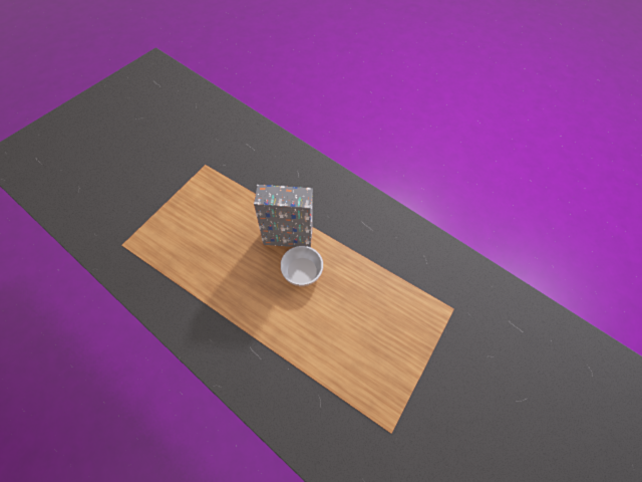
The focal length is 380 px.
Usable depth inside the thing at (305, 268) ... 3 centimetres
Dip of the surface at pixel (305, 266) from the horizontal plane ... 0 deg
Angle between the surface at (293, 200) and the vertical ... 90 deg
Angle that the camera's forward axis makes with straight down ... 29 deg
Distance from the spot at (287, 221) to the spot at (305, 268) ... 12 centimetres
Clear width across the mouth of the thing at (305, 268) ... 8 centimetres
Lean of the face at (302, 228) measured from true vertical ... 0 deg
